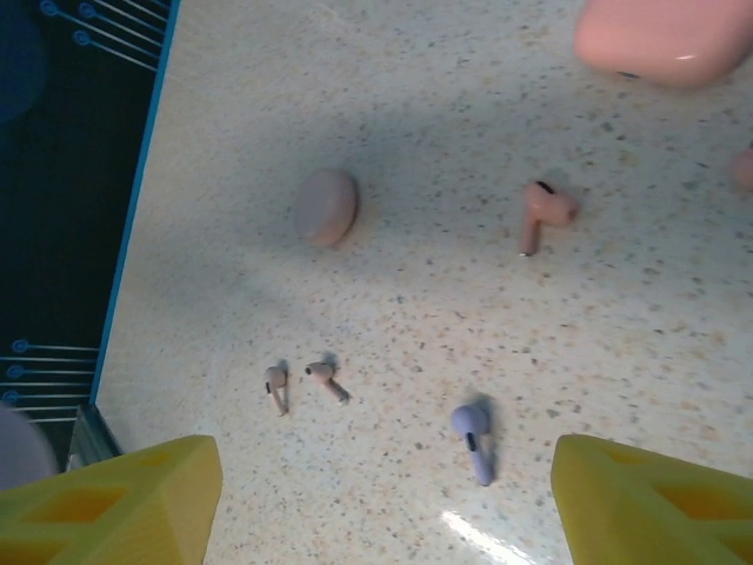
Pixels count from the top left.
Would a gripper nudging the coral case seen at (665, 40) straight to the image's vertical midline push it left or right?
Left
After a pan to centre the coral earbud seen at (541, 212) that goes twice as far as needed, on which side of centre does the coral earbud seen at (541, 212) end up, right or left?
Left
